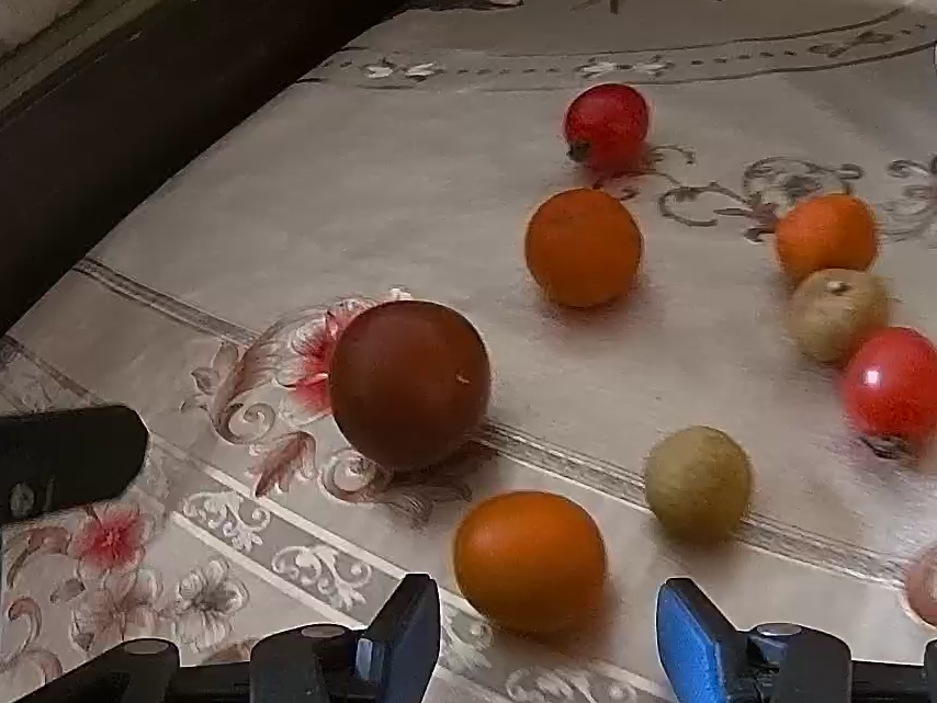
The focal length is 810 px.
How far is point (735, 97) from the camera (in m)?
0.31
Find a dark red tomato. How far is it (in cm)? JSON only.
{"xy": [894, 380], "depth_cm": 18.5}
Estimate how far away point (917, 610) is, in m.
0.17
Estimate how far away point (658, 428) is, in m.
0.21
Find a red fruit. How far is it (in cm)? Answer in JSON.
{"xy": [608, 117], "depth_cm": 27.3}
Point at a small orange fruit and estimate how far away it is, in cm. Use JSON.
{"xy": [529, 557], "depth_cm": 16.8}
